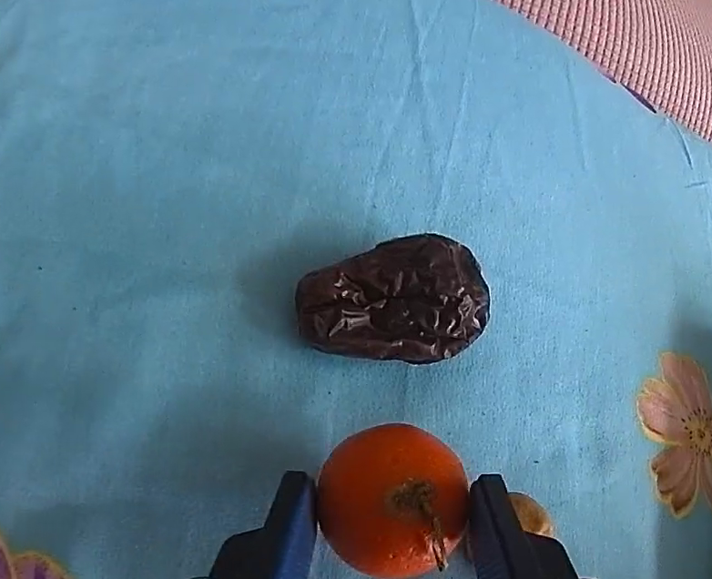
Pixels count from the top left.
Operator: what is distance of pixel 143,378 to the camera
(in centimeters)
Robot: 13.7 cm.
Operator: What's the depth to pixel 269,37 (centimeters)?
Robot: I'd say 20.1 cm.
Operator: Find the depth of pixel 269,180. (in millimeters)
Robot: Estimated at 175 mm.
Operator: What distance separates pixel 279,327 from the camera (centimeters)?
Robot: Around 15.8 cm.
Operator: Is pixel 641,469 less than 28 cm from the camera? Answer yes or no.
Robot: Yes
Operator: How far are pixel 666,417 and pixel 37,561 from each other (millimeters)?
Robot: The distance is about 226 mm.
